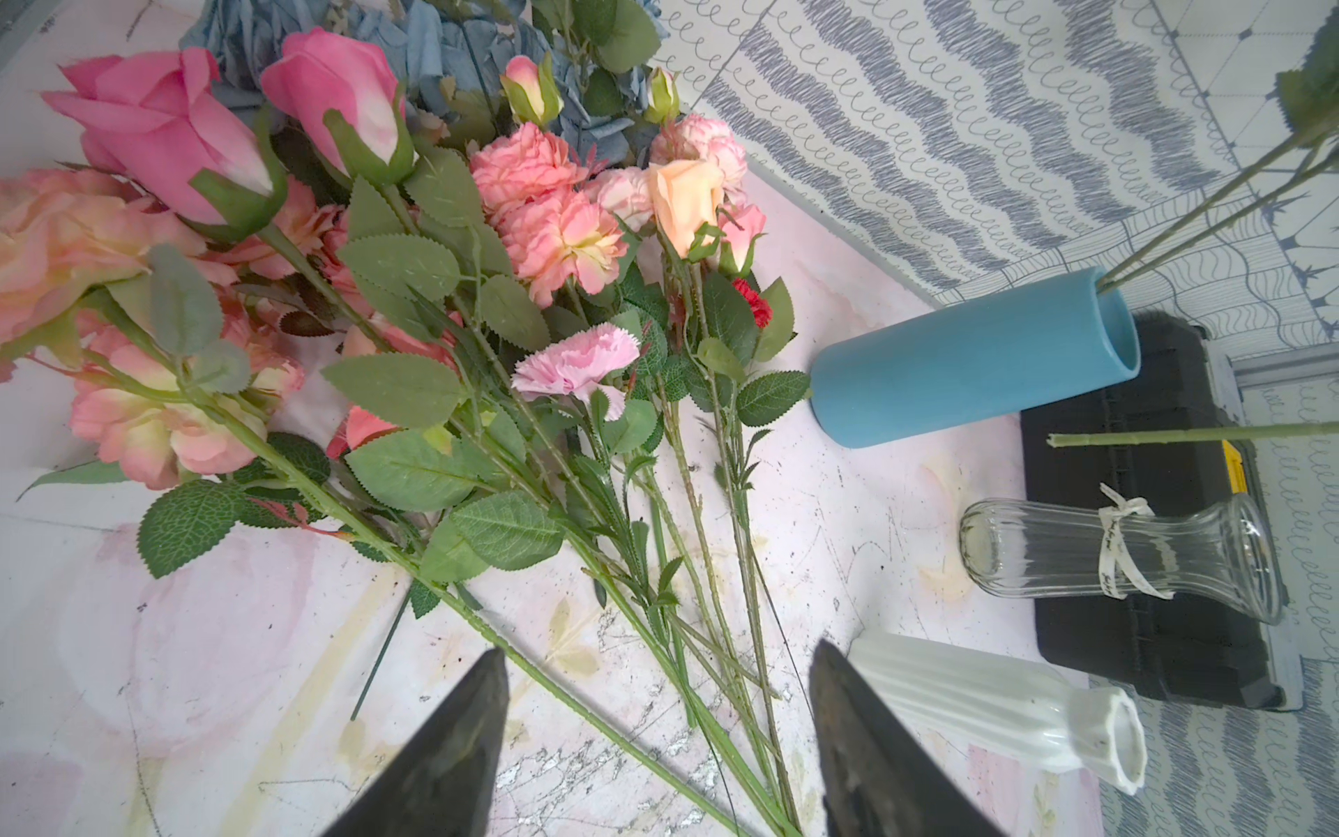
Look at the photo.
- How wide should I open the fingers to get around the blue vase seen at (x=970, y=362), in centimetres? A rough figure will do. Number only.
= 8
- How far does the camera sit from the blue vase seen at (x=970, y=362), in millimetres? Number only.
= 335
